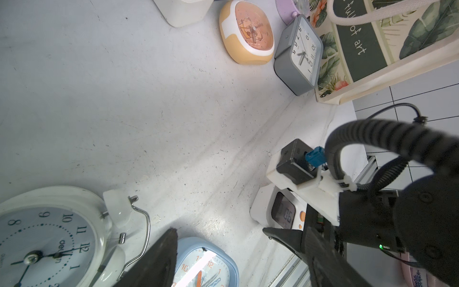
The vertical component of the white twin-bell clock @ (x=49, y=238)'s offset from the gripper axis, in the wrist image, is 0.017 m down.
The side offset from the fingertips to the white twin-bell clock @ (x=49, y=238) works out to 0.130 m left.
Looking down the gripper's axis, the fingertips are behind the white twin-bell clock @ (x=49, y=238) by 0.010 m.
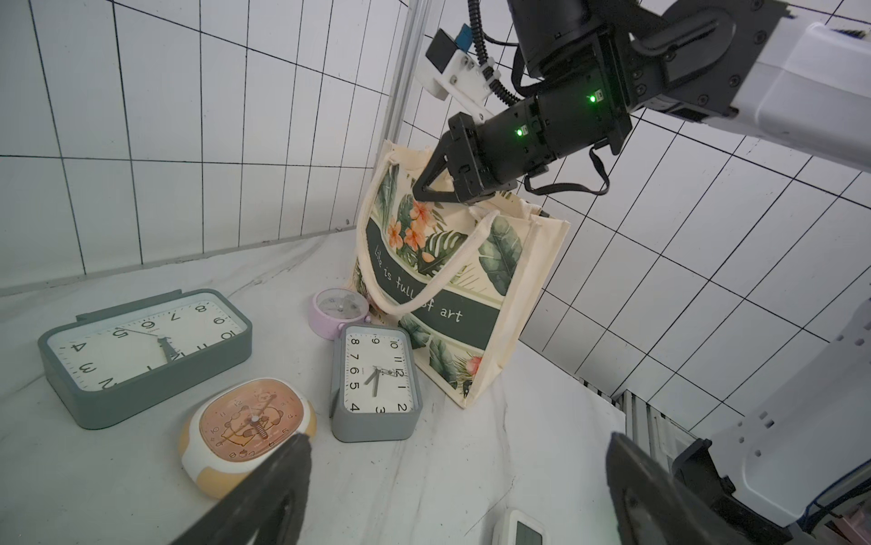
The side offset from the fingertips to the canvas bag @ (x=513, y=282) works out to 0.075 m right.
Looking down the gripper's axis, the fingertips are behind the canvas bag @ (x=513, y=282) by 0.257 m.
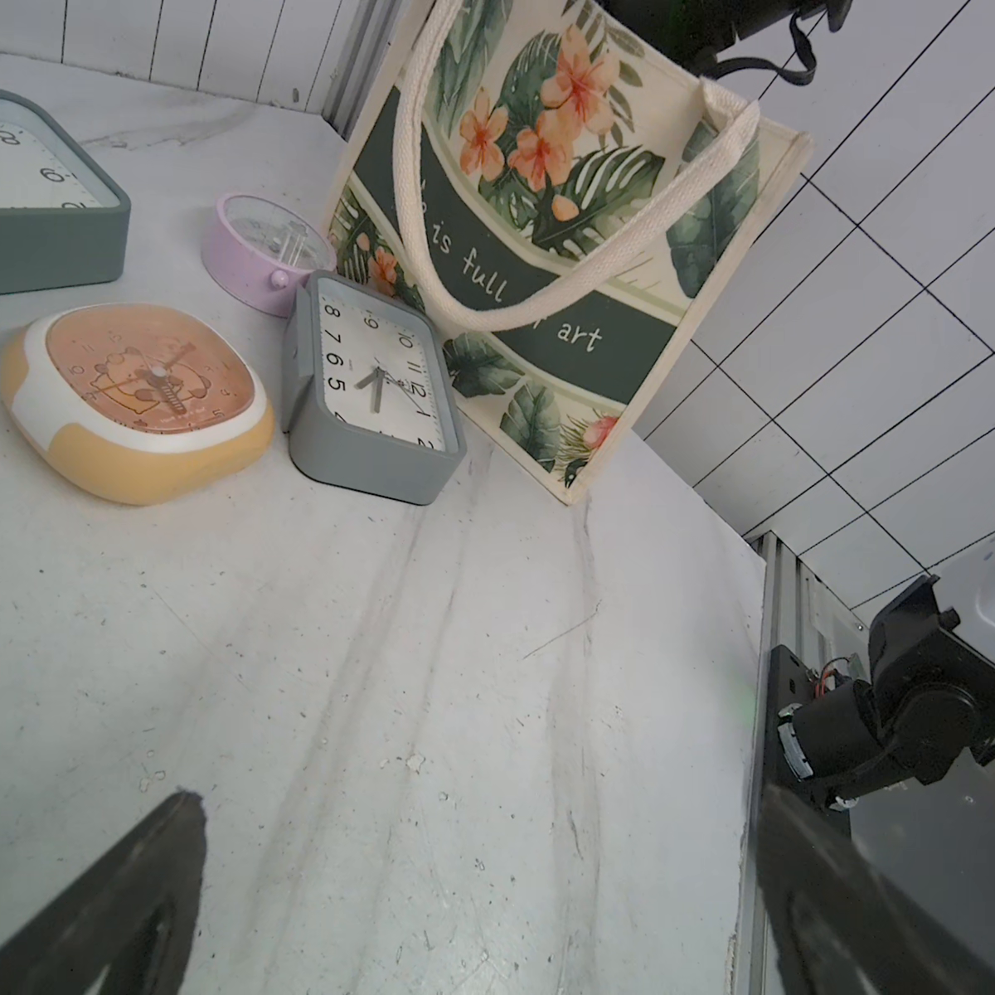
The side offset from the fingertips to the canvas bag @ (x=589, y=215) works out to 0.071 m right.
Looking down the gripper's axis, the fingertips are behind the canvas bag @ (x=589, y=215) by 0.296 m.
